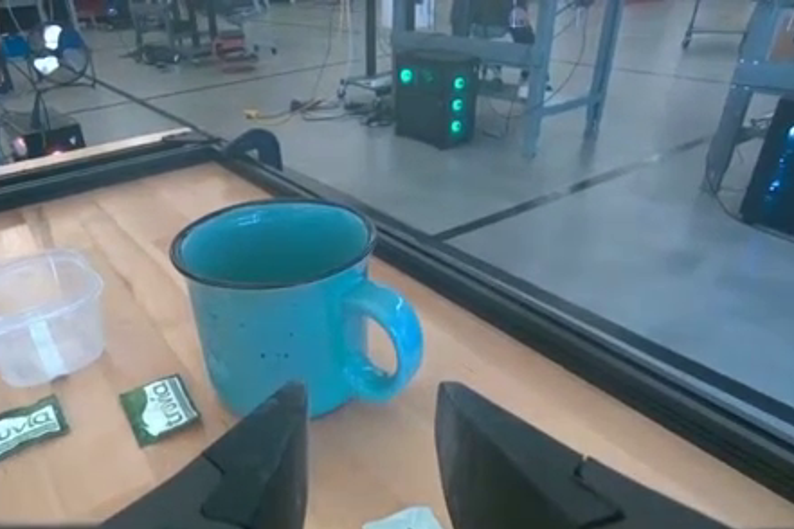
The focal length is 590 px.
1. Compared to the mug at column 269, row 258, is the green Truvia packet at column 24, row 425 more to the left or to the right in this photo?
left
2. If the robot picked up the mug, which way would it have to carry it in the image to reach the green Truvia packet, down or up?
down
